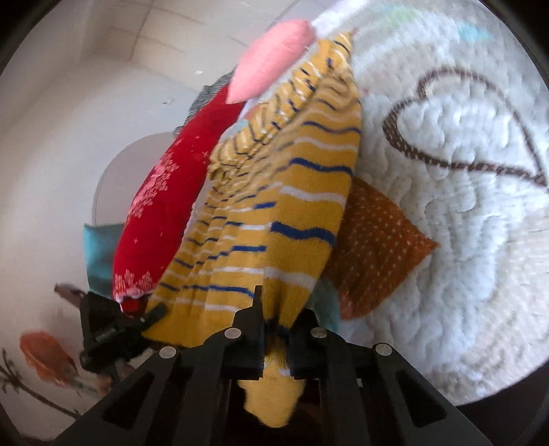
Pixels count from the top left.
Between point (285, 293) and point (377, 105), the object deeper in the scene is point (377, 105).
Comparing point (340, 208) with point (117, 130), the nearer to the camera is point (340, 208).
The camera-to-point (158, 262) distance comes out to 66.2 centimetres.
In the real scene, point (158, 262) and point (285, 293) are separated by 69.5 centimetres, point to point.
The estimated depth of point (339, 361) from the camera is 6.0 centimetres.
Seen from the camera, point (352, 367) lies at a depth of 5.6 centimetres.
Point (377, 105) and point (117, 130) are 215.7 centimetres apart.
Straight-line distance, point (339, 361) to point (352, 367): 0.5 centimetres.
